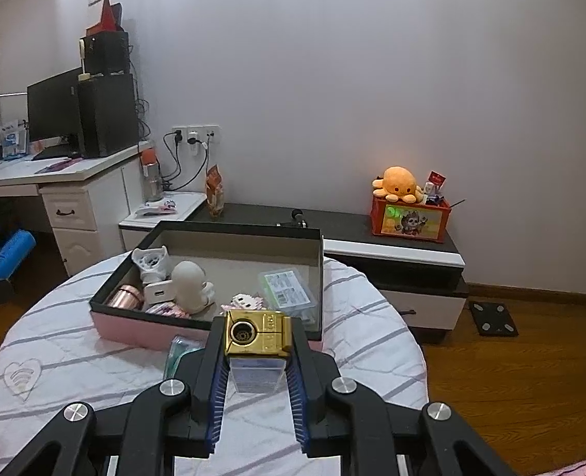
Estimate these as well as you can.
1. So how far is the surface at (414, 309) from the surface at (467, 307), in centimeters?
~50.5 cm
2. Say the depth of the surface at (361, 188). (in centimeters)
~144.8 cm
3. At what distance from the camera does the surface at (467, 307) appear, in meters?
~1.485 m
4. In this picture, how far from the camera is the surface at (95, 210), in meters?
~1.098 m
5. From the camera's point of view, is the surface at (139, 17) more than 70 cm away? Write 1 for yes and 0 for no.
1
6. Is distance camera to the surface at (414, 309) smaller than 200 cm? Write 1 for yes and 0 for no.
1
